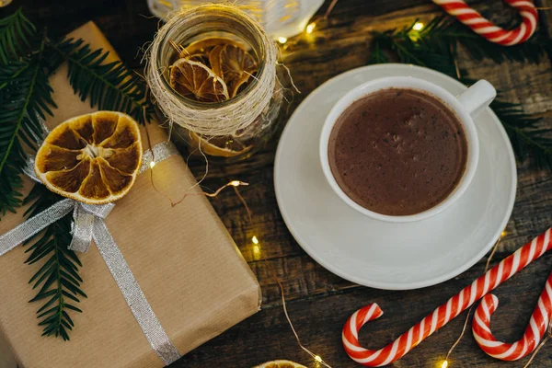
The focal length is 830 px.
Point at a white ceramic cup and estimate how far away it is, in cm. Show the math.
Pixel: (453, 102)
Edge pixels: (322, 165), (493, 98)
Span in pixels = √((493 − 322)² + (165 − 98)²) = 184 px
Actual span ≈ 10.8 cm
Distance = focal length × actual span / span in pixels = 830 × 10.8 / 184 = 48.7 cm
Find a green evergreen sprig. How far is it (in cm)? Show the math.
Pixel: (54, 268)
Edge pixels: (41, 185), (62, 338)
Span in pixels = √((62 − 41)² + (338 − 185)²) = 154 px
Actual span ≈ 9.3 cm
Distance = focal length × actual span / span in pixels = 830 × 9.3 / 154 = 50.1 cm
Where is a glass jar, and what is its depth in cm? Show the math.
Pixel: (256, 47)
Edge pixels: (204, 6), (241, 159)
Span in pixels = √((241 − 204)² + (159 − 6)²) = 157 px
Actual span ≈ 9.5 cm
Distance = focal length × actual span / span in pixels = 830 × 9.5 / 157 = 50.2 cm
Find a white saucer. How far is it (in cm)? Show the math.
Pixel: (390, 240)
Edge pixels: (274, 172), (502, 227)
Span in pixels = √((502 − 274)² + (227 − 172)²) = 235 px
Actual span ≈ 14.9 cm
Distance = focal length × actual span / span in pixels = 830 × 14.9 / 235 = 52.6 cm
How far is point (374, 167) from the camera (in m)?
0.499
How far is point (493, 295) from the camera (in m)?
0.541
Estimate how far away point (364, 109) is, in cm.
50.8
